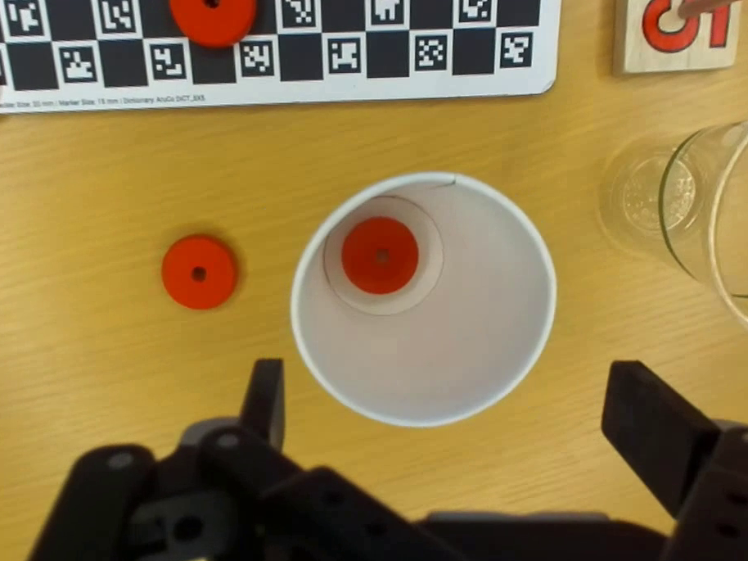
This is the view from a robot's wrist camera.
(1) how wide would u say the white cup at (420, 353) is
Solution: 8.7 centimetres
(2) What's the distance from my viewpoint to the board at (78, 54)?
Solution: 26.8 centimetres
